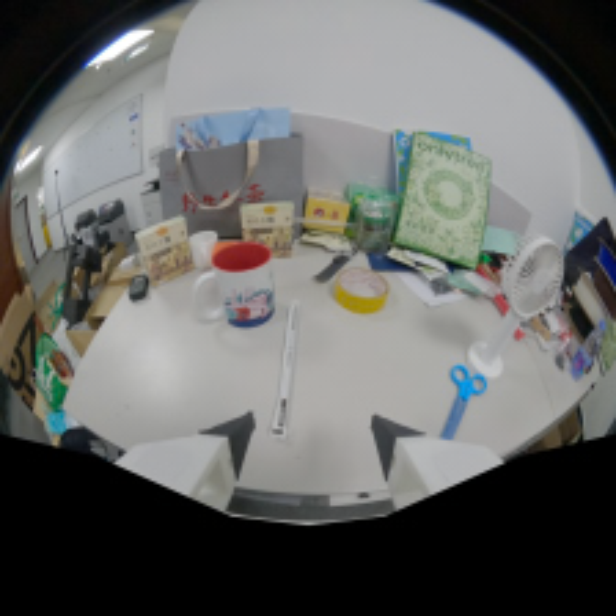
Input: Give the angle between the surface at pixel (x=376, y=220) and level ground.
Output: 77°
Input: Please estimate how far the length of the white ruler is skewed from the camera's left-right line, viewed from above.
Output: 87°
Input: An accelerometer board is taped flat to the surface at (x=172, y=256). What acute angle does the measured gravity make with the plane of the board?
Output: 2°
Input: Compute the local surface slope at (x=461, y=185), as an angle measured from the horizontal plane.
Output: 66°
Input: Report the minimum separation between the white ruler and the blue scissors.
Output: 16.5 cm
